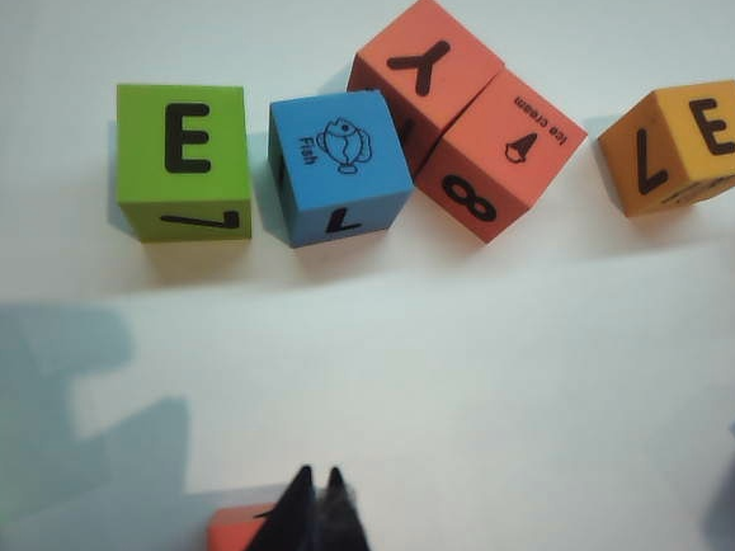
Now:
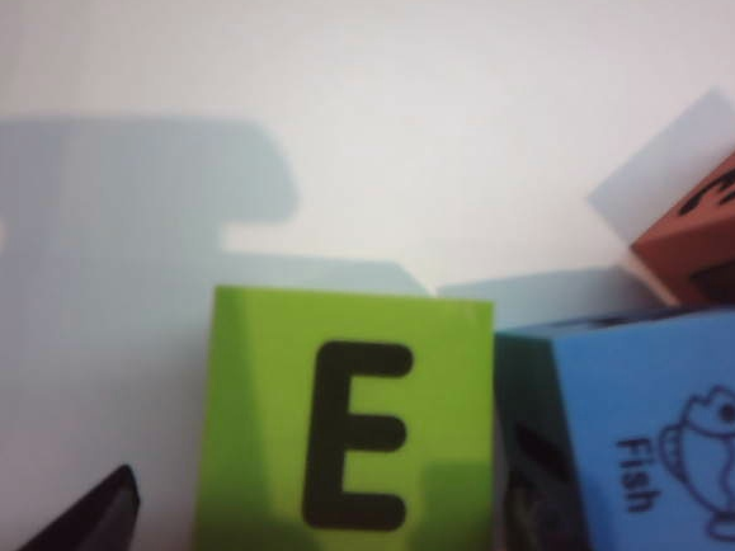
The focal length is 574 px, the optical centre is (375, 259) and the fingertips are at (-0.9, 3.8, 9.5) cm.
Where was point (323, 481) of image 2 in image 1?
[173, 155]
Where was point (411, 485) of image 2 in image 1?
[212, 156]
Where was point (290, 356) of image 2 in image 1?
[153, 109]
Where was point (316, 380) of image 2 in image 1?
[166, 118]
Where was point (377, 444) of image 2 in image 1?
[196, 141]
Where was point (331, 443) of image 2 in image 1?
[175, 141]
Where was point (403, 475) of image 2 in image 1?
[208, 152]
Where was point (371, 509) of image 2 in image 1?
[195, 165]
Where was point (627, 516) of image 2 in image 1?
[304, 165]
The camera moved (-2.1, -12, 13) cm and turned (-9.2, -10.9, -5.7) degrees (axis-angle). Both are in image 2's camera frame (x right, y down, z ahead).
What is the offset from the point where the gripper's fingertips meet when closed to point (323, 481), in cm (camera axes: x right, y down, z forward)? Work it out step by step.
In image 1: (173, 155)
Lens distortion: small
Corrected for the turn = (173, 155) rotated by (9.2, 10.9, 5.7) degrees = (299, 49)
Disparity in y = 49 - 481 = -432 px
Pixels from centre = 49 - 259 = -210 px
Depth = (focal length * move down - pixels from centre * move ahead) / disparity = (574 * (-12) - (-210) * 13) / (-432) = (-6888 - (-2730)) / (-432) = -4158 / (-432) = 9.6 cm
Right of the camera = (x - centre x) * depth / focal length = (323 - 375) * 9.6 / 574 = -0.9 cm
Down from the camera = (y - centre y) * depth / focal length = (481 - 259) * 9.6 / 574 = 3.7 cm
Offset = (right, down, depth) - fingertips = (-0.9, 3.7, 9.6) - (-0.9, 3.8, 9.5) = (0.0, -0.1, 0.1) cm
Is that point where the fingertips would close? yes
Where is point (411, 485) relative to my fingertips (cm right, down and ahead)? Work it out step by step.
In image 1: (212, 156)
Lens distortion: small
Corrected for the turn = (212, 156) rotated by (9.2, 10.9, 5.7) degrees = (336, 52)
Disparity in y = 52 - 485 = -433 px
Pixels from centre = 52 - 259 = -207 px
Depth = (focal length * move down - pixels from centre * move ahead) / disparity = (574 * (-12) - (-207) * 13) / (-433) = (-6888 - (-2691)) / (-433) = -4197 / (-433) = 9.7 cm
Right of the camera = (x - centre x) * depth / focal length = (411 - 375) * 9.7 / 574 = 0.6 cm
Down from the camera = (y - centre y) * depth / focal length = (485 - 259) * 9.7 / 574 = 3.8 cm
Offset = (right, down, depth) - fingertips = (0.6, 3.8, 9.7) - (-0.9, 3.8, 9.5) = (1.5, 0.0, 0.2) cm
Is that point where the fingertips would close? yes
